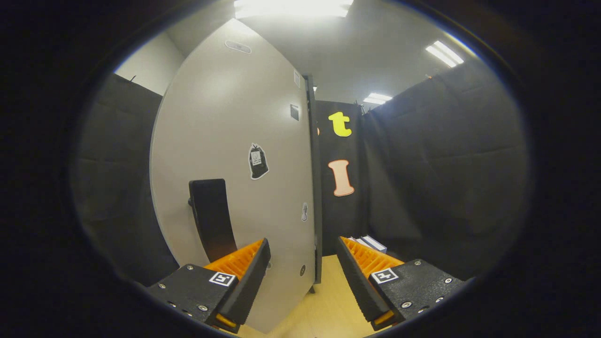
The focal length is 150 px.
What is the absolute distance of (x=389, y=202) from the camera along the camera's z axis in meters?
0.925

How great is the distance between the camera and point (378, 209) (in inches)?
38.43

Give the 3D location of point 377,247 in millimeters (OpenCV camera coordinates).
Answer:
(261, 318, 429)

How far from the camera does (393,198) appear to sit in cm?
90.2

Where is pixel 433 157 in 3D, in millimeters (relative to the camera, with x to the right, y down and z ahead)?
(704, -79, 599)

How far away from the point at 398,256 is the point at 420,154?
0.821 metres

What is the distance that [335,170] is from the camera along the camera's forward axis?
3.454ft

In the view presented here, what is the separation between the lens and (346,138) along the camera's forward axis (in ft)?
3.527

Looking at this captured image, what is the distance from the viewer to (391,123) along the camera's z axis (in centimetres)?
88.3

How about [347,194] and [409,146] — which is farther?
[347,194]

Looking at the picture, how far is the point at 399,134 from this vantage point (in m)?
0.834

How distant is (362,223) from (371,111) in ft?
3.342

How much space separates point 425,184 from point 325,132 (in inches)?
31.15

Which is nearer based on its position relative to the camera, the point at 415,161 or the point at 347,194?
the point at 415,161

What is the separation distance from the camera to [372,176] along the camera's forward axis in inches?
40.18

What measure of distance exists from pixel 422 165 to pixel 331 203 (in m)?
0.686
